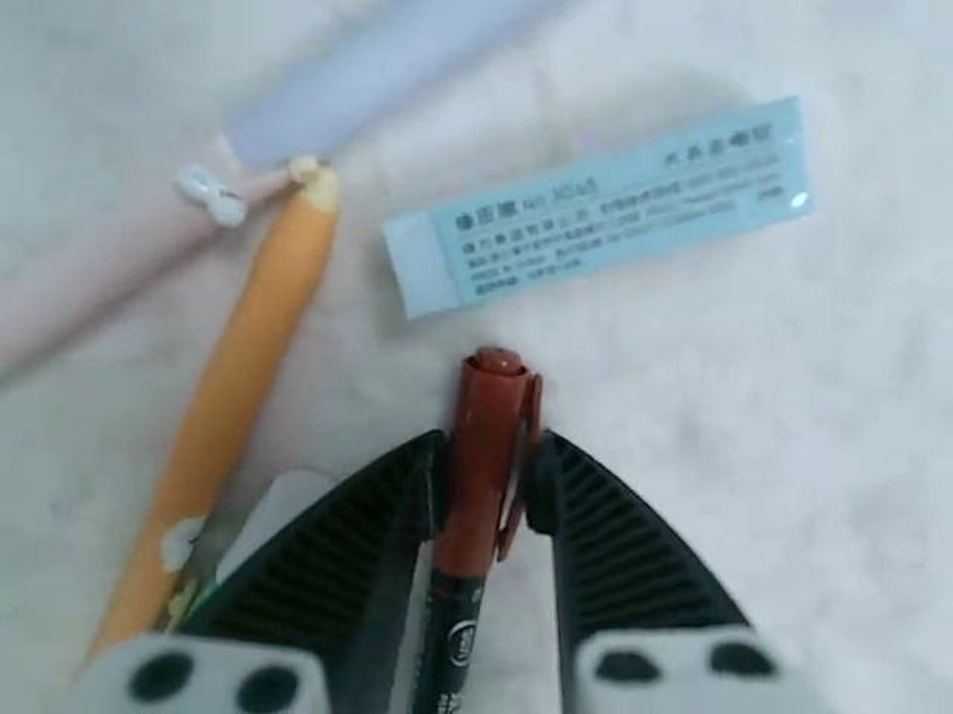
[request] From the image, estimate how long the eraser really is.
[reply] 7.4 centimetres
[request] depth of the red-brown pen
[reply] 13.1 centimetres
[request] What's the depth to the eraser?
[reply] 11.7 centimetres
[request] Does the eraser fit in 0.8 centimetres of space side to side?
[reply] No
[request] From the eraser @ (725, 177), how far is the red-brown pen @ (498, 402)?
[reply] 5.8 centimetres
